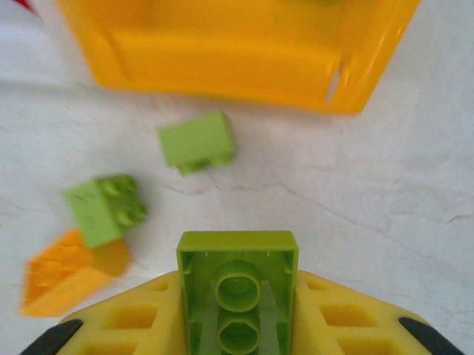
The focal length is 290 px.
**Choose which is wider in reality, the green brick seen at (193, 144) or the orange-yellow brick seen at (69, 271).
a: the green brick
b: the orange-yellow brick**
b

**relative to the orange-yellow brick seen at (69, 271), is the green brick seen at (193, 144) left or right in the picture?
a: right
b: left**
a

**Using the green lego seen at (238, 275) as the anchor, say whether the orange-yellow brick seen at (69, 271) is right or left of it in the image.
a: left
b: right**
a

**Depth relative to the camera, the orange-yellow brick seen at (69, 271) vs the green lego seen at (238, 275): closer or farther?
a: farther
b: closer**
a

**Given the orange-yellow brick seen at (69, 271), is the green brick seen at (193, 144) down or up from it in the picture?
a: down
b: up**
b

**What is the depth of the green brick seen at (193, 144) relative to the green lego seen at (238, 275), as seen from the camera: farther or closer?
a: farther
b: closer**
a

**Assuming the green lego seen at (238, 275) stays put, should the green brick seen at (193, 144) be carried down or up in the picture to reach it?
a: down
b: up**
a

